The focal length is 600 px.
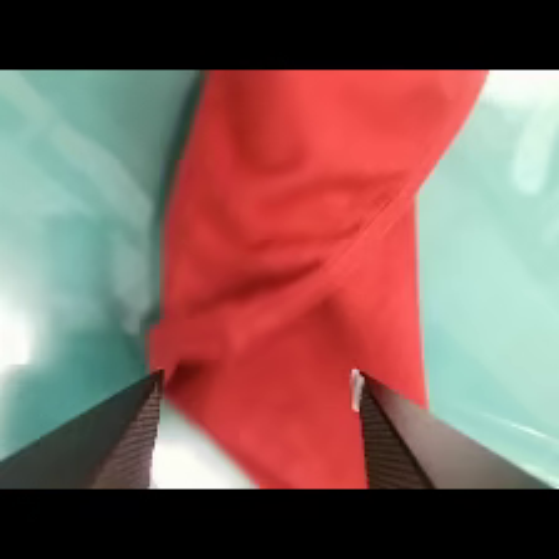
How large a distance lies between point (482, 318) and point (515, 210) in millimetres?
42

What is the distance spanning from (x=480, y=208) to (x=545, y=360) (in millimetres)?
68

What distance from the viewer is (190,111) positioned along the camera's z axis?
180mm

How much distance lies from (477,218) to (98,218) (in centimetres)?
13.6

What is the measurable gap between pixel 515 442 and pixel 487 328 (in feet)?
0.16

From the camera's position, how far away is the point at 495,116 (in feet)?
0.71

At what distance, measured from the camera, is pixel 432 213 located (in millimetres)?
216

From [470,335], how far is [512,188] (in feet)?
0.19

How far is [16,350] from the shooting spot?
0.592 feet

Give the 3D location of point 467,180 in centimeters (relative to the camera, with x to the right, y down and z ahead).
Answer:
(7.5, -3.9, 21.8)

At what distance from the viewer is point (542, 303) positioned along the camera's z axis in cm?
23.6

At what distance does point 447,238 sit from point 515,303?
0.133 ft

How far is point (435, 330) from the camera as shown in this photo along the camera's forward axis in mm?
223

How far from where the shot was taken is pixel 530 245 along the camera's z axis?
23.1 centimetres

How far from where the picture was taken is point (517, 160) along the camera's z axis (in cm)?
22.2

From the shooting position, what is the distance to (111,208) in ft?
0.59

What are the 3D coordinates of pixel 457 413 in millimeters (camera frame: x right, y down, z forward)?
(76, 48, 230)

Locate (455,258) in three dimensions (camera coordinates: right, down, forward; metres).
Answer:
(0.072, -0.011, 0.222)
